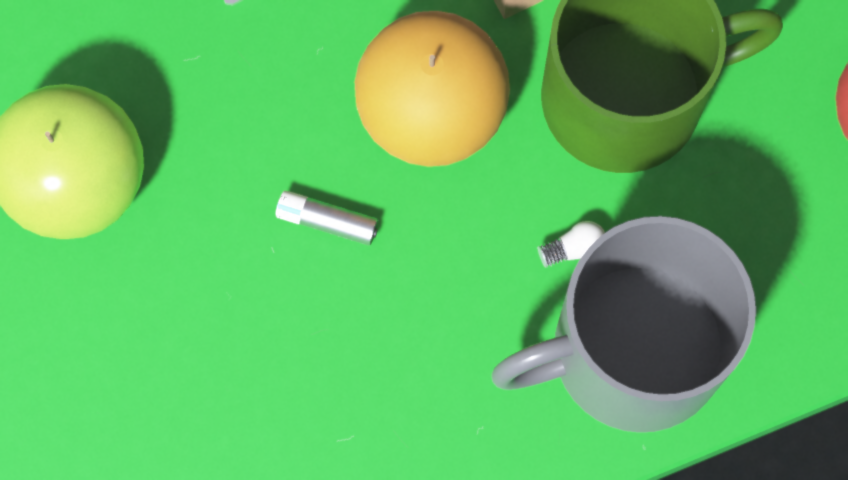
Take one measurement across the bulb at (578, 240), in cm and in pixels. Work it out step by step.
Physical size ≈ 3.4 cm
Endpoints: (542, 262), (600, 228)
Size in the image = √((600 - 542)² + (262 - 228)²) = 67 px
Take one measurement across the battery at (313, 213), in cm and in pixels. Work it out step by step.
Physical size ≈ 5.2 cm
Endpoints: (278, 202), (376, 233)
Size in the image = √((376 - 278)² + (233 - 202)²) = 103 px
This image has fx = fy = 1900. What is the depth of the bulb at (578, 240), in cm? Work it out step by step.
Distance from the camera = focal length · physical size / size in the image = 1900 · 3.4 / 67 = 96.4 cm
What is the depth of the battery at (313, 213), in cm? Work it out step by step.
Distance from the camera = focal length · physical size / size in the image = 1900 · 5.2 / 103 = 95.9 cm
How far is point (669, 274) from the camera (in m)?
0.953
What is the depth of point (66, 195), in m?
0.904
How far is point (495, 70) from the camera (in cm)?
92.3
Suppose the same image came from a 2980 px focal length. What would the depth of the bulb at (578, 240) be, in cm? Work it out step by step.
Distance from the camera = focal length · physical size / size in the image = 2980 · 3.4 / 67 = 151.2 cm
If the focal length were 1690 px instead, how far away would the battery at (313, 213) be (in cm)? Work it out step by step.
Distance from the camera = focal length · physical size / size in the image = 1690 · 5.2 / 103 = 85.3 cm
